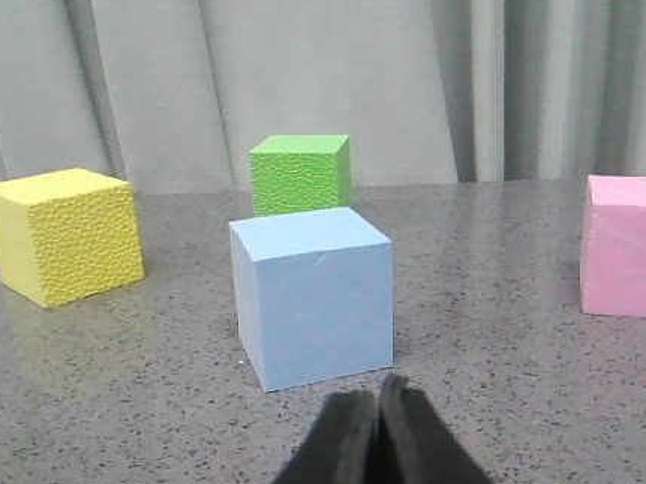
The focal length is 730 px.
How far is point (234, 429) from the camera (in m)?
0.29
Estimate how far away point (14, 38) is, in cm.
57.8
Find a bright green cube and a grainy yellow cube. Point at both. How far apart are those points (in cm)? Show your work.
Bright green cube: at (302, 170), depth ≈ 49.7 cm
Grainy yellow cube: at (65, 237), depth ≈ 40.4 cm
Gap in the image plane ≈ 13.0 cm
Depth gap = 49.7 - 40.4 = 9.3 cm
Distance = √(gap in the image plane² + depth gap²) = √(13.0² + 9.3²) = 16.0 cm
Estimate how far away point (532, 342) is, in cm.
35.3
